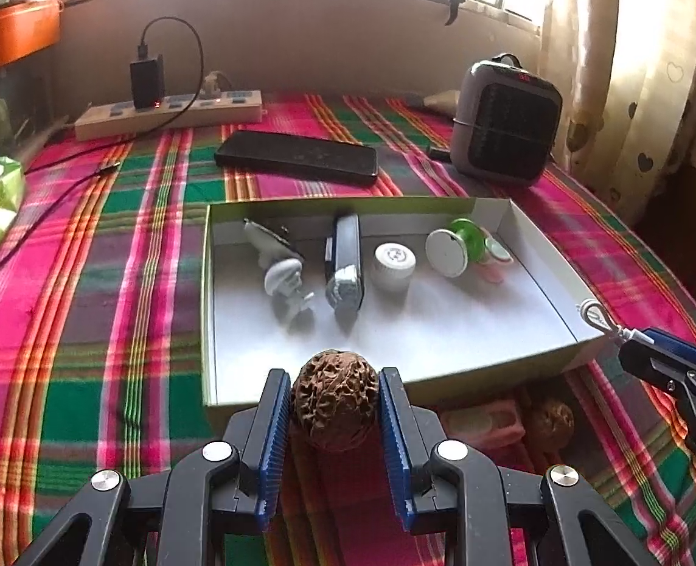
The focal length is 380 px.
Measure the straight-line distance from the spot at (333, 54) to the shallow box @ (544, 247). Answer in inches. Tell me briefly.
Roughly 18.8 inches in a straight line.

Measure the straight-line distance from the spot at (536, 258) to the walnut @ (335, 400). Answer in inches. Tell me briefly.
Roughly 9.1 inches in a straight line.

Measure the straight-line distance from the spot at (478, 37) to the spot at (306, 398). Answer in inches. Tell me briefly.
Roughly 28.3 inches in a straight line.

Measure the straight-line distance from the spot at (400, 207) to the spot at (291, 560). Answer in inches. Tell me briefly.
Roughly 9.1 inches in a straight line.

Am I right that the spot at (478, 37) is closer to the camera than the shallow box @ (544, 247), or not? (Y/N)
N

